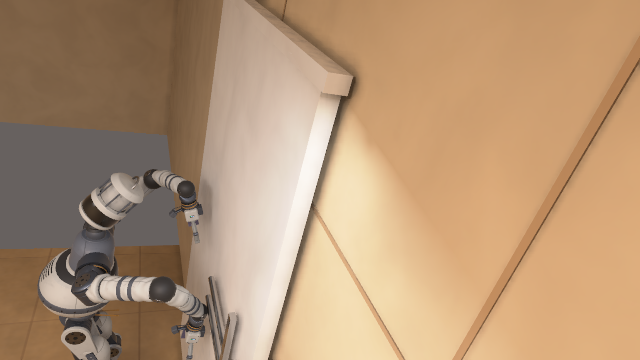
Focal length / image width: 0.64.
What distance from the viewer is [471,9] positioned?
53.2cm

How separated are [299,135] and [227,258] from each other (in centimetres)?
76.4

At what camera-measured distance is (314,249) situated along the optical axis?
37.37 inches

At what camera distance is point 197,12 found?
2.976m

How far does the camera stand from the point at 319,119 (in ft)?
2.738

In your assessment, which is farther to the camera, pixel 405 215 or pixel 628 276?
pixel 405 215

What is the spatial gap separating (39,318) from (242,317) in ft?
6.558

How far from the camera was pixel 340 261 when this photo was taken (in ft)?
2.727

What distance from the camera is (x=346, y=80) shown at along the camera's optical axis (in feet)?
2.585

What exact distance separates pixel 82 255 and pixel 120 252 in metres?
1.762

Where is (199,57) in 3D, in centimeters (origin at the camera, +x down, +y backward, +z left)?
(-82.4, -279.1, 81.0)

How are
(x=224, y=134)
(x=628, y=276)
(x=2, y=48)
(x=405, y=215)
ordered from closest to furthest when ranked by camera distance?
1. (x=628, y=276)
2. (x=405, y=215)
3. (x=224, y=134)
4. (x=2, y=48)

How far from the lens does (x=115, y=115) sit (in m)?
4.812

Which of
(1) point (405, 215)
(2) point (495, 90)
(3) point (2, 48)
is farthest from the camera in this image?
(3) point (2, 48)

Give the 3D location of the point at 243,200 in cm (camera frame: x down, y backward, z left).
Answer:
(6.5, -131.8, 24.3)

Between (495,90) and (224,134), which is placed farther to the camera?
(224,134)

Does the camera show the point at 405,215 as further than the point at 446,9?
Yes

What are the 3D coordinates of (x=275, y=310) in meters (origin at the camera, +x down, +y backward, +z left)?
(0.340, -1.082, 0.116)

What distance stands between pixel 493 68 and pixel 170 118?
472.2 centimetres

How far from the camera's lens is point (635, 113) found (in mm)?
353

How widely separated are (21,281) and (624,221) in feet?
10.939

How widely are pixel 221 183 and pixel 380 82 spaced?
106.6cm

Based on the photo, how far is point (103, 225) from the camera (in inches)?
61.46
